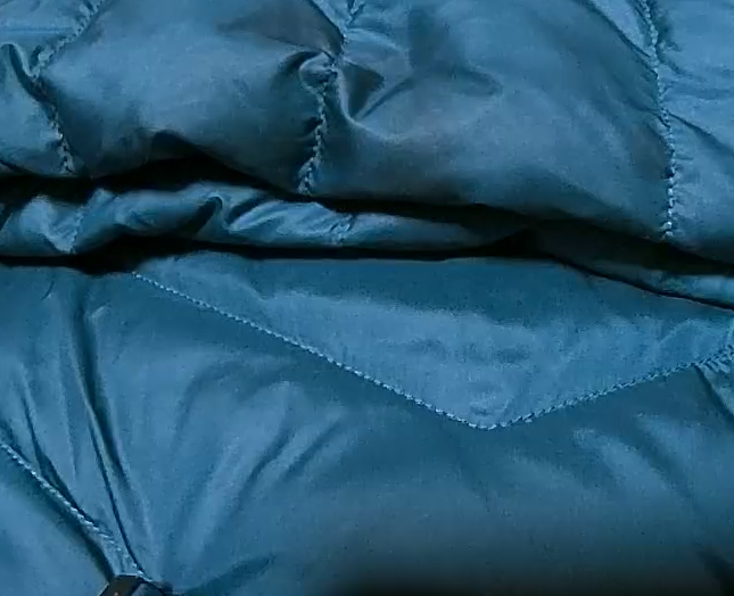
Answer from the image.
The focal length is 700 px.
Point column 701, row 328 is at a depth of 11.9 centimeters.
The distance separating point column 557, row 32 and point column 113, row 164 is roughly 8.7 centimeters.
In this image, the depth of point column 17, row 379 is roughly 13.1 centimeters.
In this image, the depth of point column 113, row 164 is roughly 12.9 centimeters.
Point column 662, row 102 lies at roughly 11.7 centimeters from the camera.
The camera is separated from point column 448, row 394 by 11.5 centimeters.
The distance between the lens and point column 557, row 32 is 12.1 centimeters.
